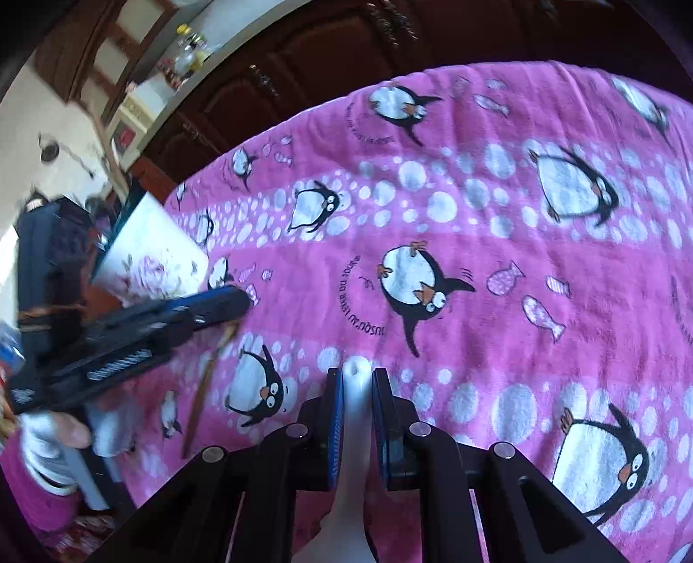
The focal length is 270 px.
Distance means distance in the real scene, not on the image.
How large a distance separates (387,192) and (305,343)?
11.5cm

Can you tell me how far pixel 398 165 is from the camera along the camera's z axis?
0.18m

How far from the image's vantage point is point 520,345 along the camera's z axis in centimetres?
9.4

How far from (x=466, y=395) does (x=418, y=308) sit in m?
0.05

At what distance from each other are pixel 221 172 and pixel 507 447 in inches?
14.74

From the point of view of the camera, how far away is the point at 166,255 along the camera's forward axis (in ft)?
0.75

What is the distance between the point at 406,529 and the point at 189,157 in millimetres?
1331

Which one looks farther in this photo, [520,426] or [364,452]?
[364,452]

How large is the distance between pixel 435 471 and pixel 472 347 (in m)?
0.06

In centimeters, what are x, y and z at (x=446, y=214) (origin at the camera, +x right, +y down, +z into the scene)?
(5.8, -4.0, 14.9)

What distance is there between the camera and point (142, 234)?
7.96 inches

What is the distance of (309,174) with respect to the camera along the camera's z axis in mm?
231

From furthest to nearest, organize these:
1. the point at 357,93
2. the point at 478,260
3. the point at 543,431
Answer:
the point at 357,93, the point at 478,260, the point at 543,431

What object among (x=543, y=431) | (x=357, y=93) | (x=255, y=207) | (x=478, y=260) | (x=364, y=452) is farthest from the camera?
(x=255, y=207)

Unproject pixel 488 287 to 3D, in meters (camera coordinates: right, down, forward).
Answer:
(0.066, 0.002, 0.116)

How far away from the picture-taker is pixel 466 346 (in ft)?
0.35

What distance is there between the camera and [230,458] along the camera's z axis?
6.1 centimetres

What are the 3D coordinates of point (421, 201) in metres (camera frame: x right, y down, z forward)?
(0.047, -0.051, 0.162)

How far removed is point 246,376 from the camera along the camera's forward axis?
0.16 meters

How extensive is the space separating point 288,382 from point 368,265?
0.08m

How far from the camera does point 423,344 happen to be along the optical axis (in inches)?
4.63

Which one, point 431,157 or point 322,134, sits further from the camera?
point 322,134

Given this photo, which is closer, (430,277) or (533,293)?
(533,293)
